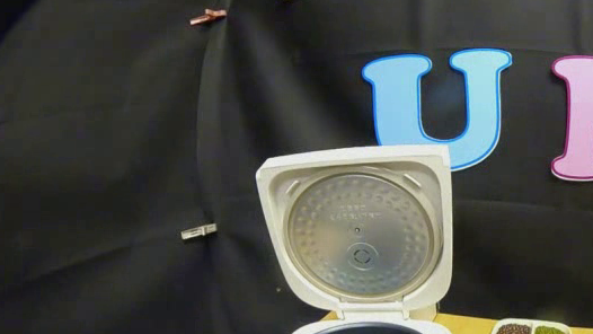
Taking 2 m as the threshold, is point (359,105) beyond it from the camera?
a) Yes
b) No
b
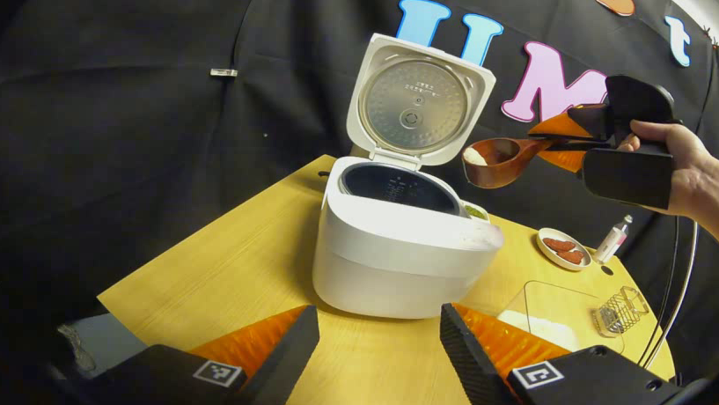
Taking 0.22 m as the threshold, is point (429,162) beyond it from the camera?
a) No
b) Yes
b
